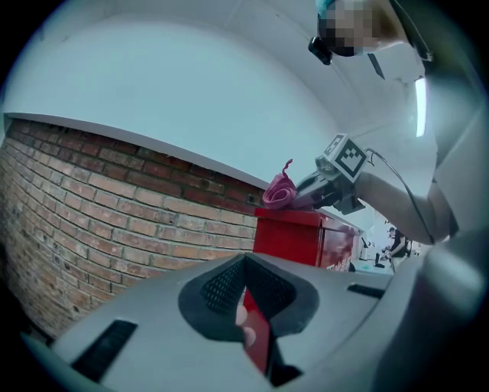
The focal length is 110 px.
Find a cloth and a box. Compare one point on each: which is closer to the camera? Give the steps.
Cloth: pixel (278, 191), depth: about 23.0 cm
Box: pixel (302, 238), depth: about 19.7 cm
Depths: 19.7 < 23.0
Closer to the camera: box
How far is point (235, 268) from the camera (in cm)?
9.0
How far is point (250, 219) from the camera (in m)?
0.578
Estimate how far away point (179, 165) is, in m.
0.437
